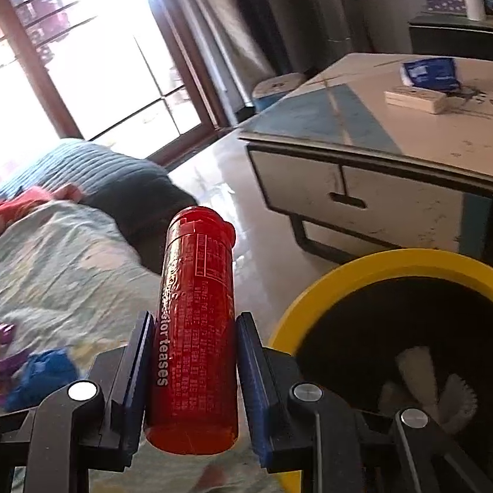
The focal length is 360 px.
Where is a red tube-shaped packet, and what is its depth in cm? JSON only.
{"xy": [192, 404], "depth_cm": 9.0}
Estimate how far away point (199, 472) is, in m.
0.224
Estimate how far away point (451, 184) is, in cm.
52.7
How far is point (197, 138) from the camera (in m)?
2.176
